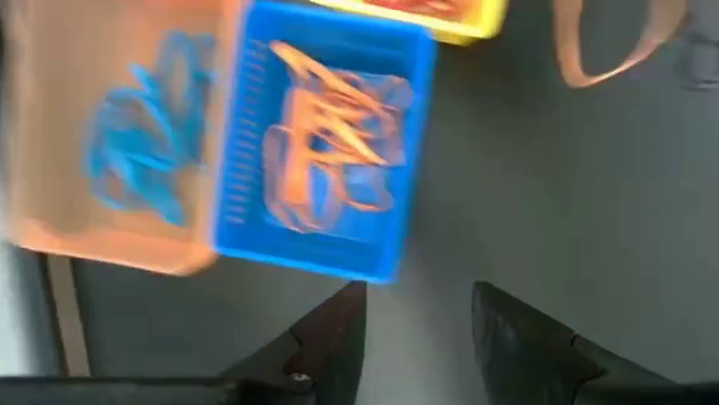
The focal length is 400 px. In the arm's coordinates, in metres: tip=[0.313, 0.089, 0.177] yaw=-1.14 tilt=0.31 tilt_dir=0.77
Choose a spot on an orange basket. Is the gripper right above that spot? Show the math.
Orange basket: pixel (78, 39)
Spot straight below the gripper: (428, 238)
Offset right in the image ≈ -0.235 m
Offset up in the image ≈ 0.137 m
Image right, in the arm's axes = (cos(yaw), sin(yaw)) = (cos(-1.14), sin(-1.14)) = (0.418, -0.909)
Image up, in the arm's axes = (-sin(yaw), cos(yaw)) = (0.909, 0.418)
Move = offset right × image right + offset up × image up = -0.235 × (0.418, -0.909) + 0.137 × (0.909, 0.418) = (0.026, 0.271) m
Target = tip + move = (0.313, 0.089) + (0.026, 0.271) = (0.339, 0.360) m
Distance to move = √(0.026² + 0.271²) = 0.272 m
Lined up (within 0.02 m)? 0.272 ≥ 0.02, so no
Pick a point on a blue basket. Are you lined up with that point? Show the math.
Blue basket: pixel (361, 43)
Spot straight below the gripper: (428, 238)
Offset right in the image ≈ -0.042 m
Offset up in the image ≈ 0.127 m
Image right, in the arm's axes = (cos(yaw), sin(yaw)) = (cos(-1.14), sin(-1.14)) = (0.418, -0.909)
Image up, in the arm's axes = (-sin(yaw), cos(yaw)) = (0.909, 0.418)
Move = offset right × image right + offset up × image up = -0.042 × (0.418, -0.909) + 0.127 × (0.909, 0.418) = (0.098, 0.091) m
Target = tip + move = (0.313, 0.089) + (0.098, 0.091) = (0.411, 0.180) m
Distance to move = √(0.098² + 0.091²) = 0.134 m
Lined up (within 0.02 m)? 0.134 ≥ 0.02, so no
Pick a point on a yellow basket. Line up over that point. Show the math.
Yellow basket: pixel (479, 25)
Spot straight below the gripper: (428, 238)
Offset right in the image ≈ 0.029 m
Offset up in the image ≈ 0.127 m
Image right, in the arm's axes = (cos(yaw), sin(yaw)) = (cos(-1.14), sin(-1.14)) = (0.418, -0.909)
Image up, in the arm's axes = (-sin(yaw), cos(yaw)) = (0.909, 0.418)
Move = offset right × image right + offset up × image up = 0.029 × (0.418, -0.909) + 0.127 × (0.909, 0.418) = (0.128, 0.027) m
Target = tip + move = (0.313, 0.089) + (0.128, 0.027) = (0.441, 0.116) m
Distance to move = √(0.128² + 0.027²) = 0.131 m
Lined up already (within 0.02 m)? 0.131 ≥ 0.02, so no
